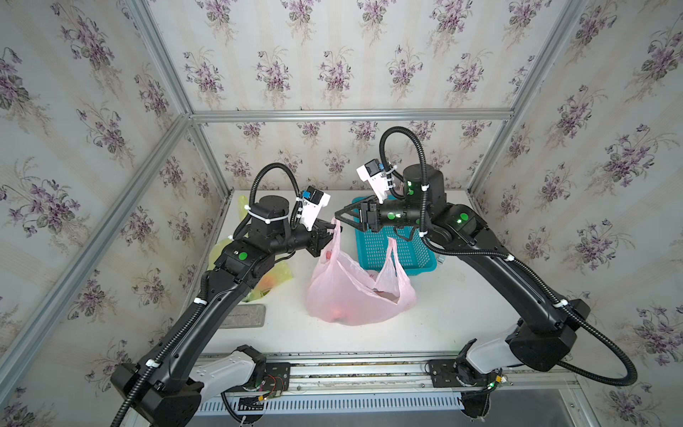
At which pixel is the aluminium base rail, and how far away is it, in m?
(367, 374), 0.756 m
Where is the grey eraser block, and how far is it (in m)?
(240, 316), 0.820 m
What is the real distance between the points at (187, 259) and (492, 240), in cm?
98.7
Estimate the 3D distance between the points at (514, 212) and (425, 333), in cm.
58.5
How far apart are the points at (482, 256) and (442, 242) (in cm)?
6.7
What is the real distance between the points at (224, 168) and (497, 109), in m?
1.12
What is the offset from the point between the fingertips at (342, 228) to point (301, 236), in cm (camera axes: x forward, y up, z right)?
-9.1, -1.3, -8.8
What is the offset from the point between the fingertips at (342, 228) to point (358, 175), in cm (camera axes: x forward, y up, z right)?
-9.8, 11.6, 3.5
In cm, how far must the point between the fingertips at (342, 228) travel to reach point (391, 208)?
15.9
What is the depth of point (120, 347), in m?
0.67
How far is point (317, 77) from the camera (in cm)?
89.4
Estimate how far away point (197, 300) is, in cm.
41.0
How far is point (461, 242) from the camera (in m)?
0.44
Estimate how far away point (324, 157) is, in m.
1.13
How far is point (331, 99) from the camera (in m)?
0.95
